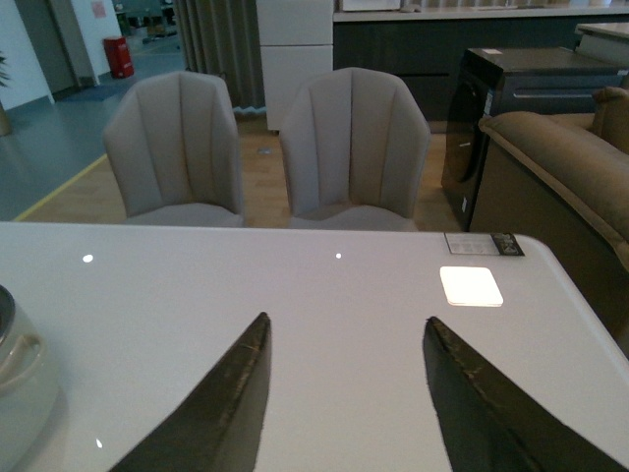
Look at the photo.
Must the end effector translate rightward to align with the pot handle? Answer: no
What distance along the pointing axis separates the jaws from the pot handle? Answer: approximately 18.4 cm
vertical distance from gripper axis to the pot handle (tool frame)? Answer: down: 22.9 cm
